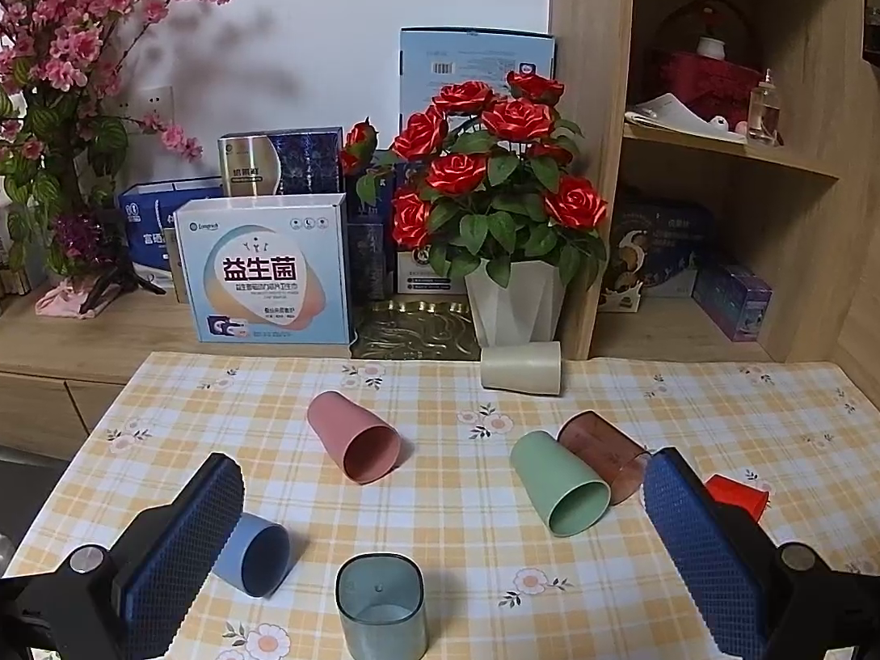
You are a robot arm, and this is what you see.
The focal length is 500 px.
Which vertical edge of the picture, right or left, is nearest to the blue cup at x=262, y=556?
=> left
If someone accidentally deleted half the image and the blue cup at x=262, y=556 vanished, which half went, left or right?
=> left
